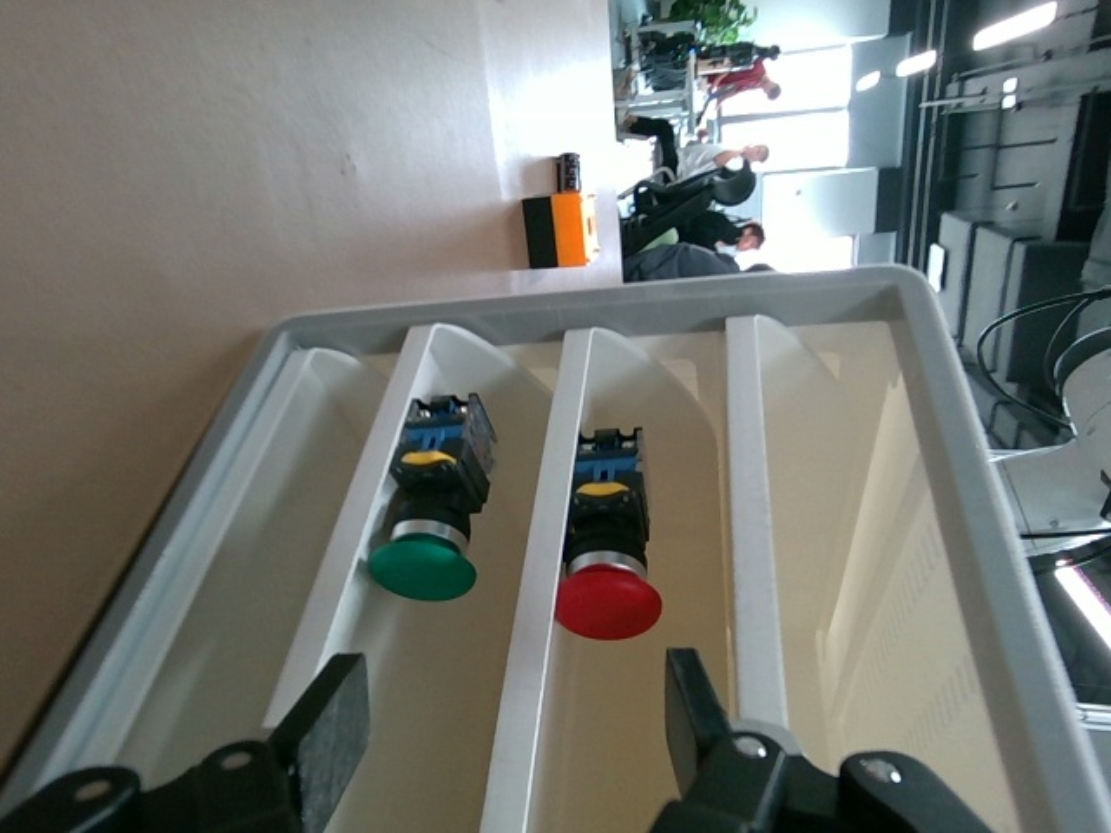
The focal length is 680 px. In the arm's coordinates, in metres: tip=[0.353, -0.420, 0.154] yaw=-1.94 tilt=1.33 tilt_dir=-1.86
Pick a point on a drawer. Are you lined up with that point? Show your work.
Drawer: pixel (938, 346)
Going straight down, the gripper lands at: (10, 635)
Offset right in the picture ≈ 0.104 m
Offset up in the picture ≈ 0.086 m
Picture right, in the arm's axes = (cos(yaw), sin(yaw)) = (cos(-1.94), sin(-1.94)) = (-0.361, -0.933)
Picture up, in the arm's axes = (-sin(yaw), cos(yaw)) = (0.933, -0.361)
Move = offset right · picture right + offset up · picture up = 0.104 · (-0.361, -0.933) + 0.086 · (0.933, -0.361) = (0.043, -0.128) m
New position = tip + move = (0.353, -0.420) + (0.043, -0.128) = (0.396, -0.548) m
Length of the move = √(0.043² + (-0.128)²) = 0.135 m
Lined up (within 0.02 m)? 0.135 ≥ 0.02, so no
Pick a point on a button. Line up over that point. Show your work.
Button: pixel (606, 582)
Going straight down, the gripper lands at: (10, 635)
Offset right in the picture ≈ 0.059 m
Offset up in the picture ≈ 0.010 m
Picture right, in the arm's axes = (cos(yaw), sin(yaw)) = (cos(-1.94), sin(-1.94)) = (-0.361, -0.933)
Picture up, in the arm's axes = (-sin(yaw), cos(yaw)) = (0.933, -0.361)
Move = offset right · picture right + offset up · picture up = 0.059 · (-0.361, -0.933) + 0.010 · (0.933, -0.361) = (-0.012, -0.059) m
New position = tip + move = (0.353, -0.420) + (-0.012, -0.059) = (0.341, -0.479) m
Length of the move = √((-0.012)² + (-0.059)²) = 0.060 m
Already lined up (within 0.02 m)? 0.060 ≥ 0.02, so no
